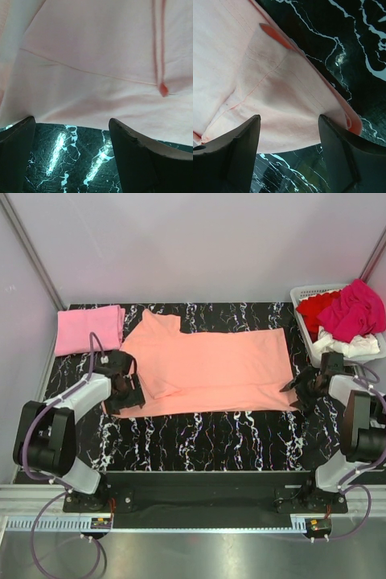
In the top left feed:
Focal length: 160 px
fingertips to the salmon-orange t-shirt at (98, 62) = 0.060 meters
